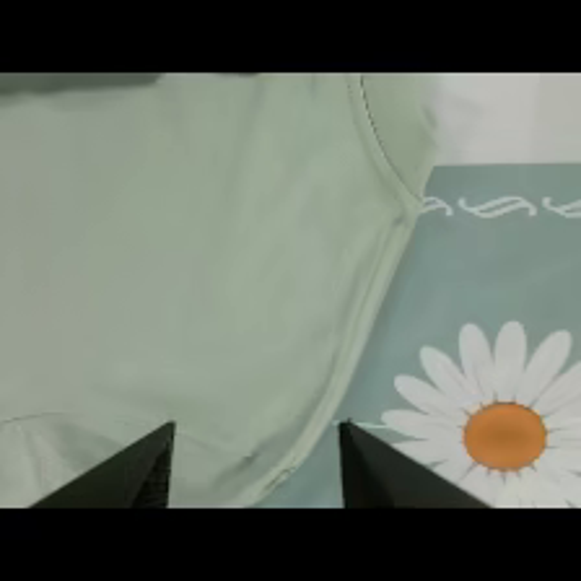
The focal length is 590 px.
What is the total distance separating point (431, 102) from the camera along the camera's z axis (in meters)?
0.27

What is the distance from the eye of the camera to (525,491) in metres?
0.32

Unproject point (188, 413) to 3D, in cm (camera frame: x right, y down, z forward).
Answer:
(-3.8, 5.4, 35.6)

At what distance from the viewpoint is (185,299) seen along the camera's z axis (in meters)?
0.33

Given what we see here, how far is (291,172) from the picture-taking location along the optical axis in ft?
0.98

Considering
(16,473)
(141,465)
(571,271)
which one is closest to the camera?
(141,465)

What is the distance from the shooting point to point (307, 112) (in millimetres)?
287

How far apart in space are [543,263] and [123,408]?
24.7 cm

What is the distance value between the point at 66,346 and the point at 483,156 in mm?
255

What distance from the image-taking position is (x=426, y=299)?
0.982 feet

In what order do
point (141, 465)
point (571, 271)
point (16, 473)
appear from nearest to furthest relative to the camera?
point (141, 465) < point (571, 271) < point (16, 473)

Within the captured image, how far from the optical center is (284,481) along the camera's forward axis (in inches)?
13.88

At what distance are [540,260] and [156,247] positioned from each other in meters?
0.20

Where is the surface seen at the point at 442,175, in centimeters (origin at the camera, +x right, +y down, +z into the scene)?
(8.9, -7.0, 28.0)

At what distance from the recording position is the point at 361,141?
285 mm

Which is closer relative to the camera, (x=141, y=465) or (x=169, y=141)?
(x=141, y=465)

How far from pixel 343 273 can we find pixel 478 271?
0.07m

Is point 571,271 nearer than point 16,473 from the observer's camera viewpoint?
Yes

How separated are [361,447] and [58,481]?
283 mm

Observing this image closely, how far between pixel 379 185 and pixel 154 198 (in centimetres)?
11.9

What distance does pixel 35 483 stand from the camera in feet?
1.32

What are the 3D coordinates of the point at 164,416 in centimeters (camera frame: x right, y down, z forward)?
(-5.3, 5.7, 36.0)
